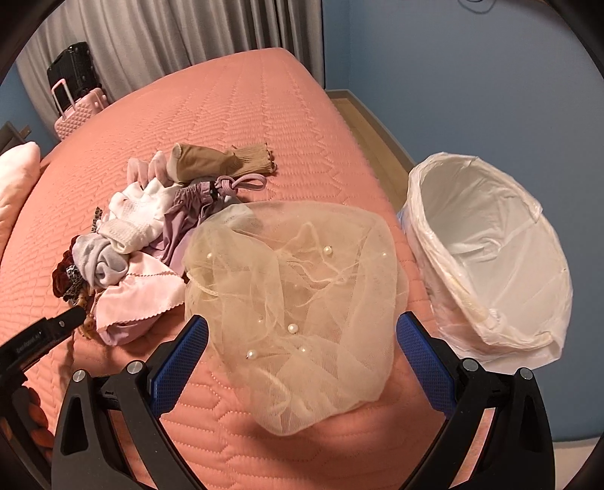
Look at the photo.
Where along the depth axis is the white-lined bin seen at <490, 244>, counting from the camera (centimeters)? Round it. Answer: 29
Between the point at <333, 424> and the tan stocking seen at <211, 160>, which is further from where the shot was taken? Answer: tan stocking seen at <211, 160>
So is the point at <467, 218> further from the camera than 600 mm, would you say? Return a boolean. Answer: false
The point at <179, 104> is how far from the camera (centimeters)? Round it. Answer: 43
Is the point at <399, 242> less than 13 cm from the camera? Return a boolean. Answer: false
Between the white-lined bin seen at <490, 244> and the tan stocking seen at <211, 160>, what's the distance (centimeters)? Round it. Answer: 42
